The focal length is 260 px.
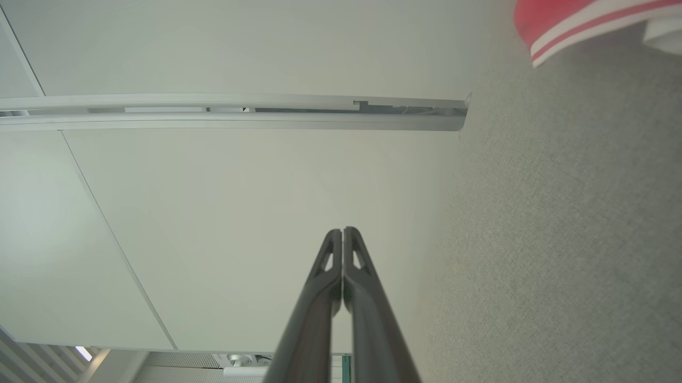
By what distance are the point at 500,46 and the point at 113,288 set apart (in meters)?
1.299

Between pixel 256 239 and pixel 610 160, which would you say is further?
pixel 256 239

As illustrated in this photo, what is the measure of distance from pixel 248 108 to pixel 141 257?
2.146ft

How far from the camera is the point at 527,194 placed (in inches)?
8.26

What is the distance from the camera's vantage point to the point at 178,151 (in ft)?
2.262

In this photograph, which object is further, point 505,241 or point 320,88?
point 320,88

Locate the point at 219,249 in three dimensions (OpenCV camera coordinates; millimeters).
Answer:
(-391, 126, 860)

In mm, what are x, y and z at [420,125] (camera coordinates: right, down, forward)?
(196, -210, 639)

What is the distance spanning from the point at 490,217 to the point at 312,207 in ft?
1.840

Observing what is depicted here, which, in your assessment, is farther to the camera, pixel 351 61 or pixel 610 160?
pixel 351 61

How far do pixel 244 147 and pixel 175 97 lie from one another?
0.187m

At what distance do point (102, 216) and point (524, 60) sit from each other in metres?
1.071

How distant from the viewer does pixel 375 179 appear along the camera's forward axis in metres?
0.717

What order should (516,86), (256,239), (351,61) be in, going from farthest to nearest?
(256,239)
(351,61)
(516,86)

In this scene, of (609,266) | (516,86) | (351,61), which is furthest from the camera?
(351,61)

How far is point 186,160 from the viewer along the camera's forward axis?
2.305 ft

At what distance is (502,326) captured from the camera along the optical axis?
23.6cm

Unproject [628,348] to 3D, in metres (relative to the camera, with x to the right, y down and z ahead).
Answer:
(0.152, 0.072, 0.128)

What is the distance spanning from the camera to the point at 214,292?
3.169ft

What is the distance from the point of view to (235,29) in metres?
0.546

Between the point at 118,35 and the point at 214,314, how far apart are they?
3.032ft

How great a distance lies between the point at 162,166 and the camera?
71.2 centimetres

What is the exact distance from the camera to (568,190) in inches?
6.70
